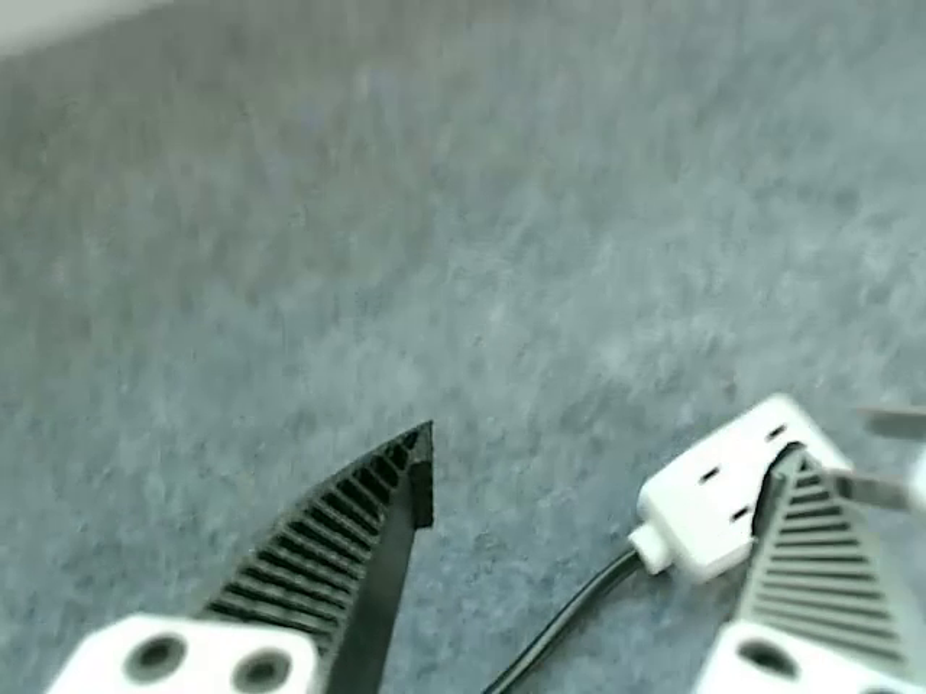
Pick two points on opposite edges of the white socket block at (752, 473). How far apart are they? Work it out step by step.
Real size ≈ 5.9 cm
Endpoints: (642, 562), (815, 423)
Apparent size = √((815 − 642)² + (562 − 423)²) = 222 px
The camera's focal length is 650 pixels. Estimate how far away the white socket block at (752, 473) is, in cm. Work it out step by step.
Distance from the camera = focal length × real size ÷ apparent size = 650 × 5.9 ÷ 222 = 17.3 cm
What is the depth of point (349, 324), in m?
0.234
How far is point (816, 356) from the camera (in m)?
0.204
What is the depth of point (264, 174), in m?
0.278
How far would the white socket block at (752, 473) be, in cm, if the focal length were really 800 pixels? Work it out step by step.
Distance from the camera = focal length × real size ÷ apparent size = 800 × 5.9 ÷ 222 = 21.3 cm
